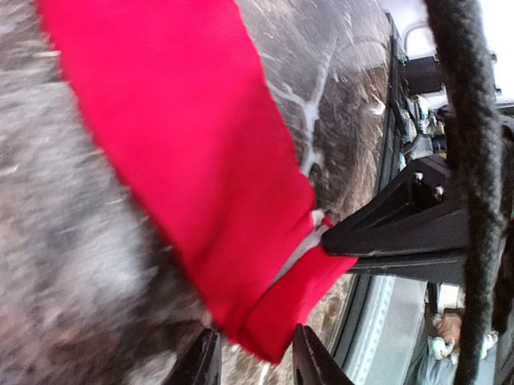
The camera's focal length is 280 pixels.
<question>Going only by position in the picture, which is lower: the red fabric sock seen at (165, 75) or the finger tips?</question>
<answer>The finger tips are lower in the picture.</answer>
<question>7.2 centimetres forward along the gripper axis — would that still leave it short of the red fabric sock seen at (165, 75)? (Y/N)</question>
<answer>N</answer>
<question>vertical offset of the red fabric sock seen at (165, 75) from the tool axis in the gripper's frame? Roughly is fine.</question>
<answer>Go 9 centimetres up.</answer>
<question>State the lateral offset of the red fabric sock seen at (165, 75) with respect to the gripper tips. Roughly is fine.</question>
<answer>Roughly 3 centimetres left.</answer>
